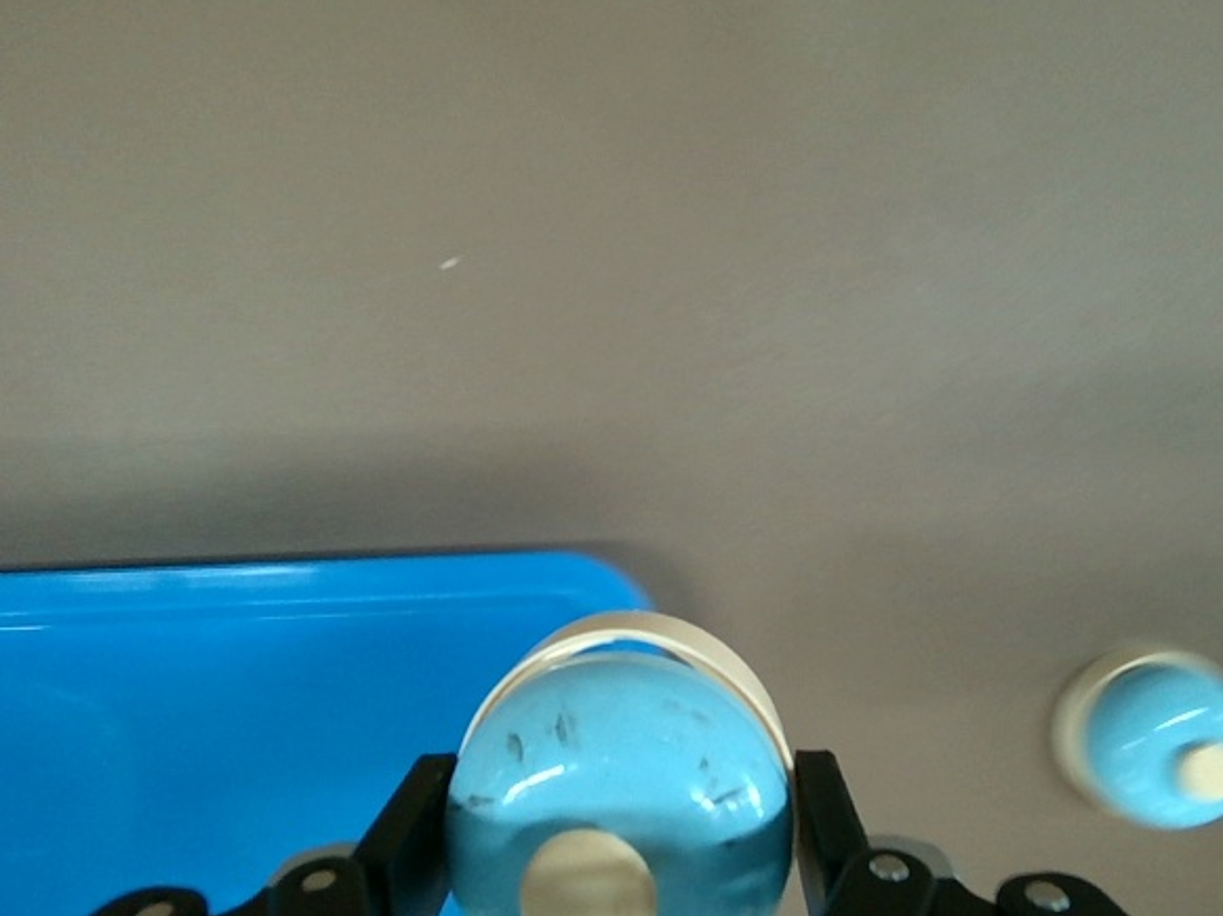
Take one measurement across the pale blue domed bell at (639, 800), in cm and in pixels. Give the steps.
True size ≈ 5.5 cm
Endpoints: (447, 800), (792, 800)
Size in pixels = 792 - 447 = 345 px
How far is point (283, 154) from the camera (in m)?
0.287
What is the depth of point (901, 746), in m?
0.311
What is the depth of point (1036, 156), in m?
0.294
